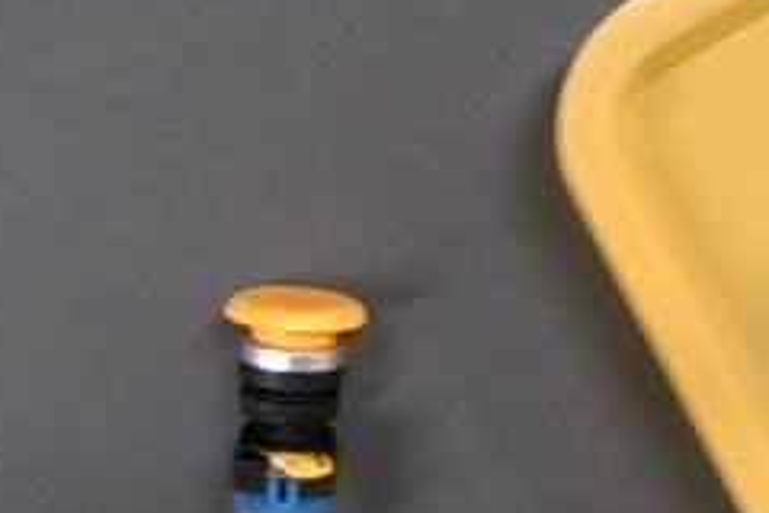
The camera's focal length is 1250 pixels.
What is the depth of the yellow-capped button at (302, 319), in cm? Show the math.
Actual size ≈ 3.8 cm
Edges: (229, 319), (366, 319)
Apparent size = 366 − 229 = 137 px
Depth = focal length × actual size / apparent size = 1250 × 3.8 / 137 = 34.7 cm
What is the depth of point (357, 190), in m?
0.357
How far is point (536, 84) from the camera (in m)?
0.350
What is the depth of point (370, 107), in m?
0.351
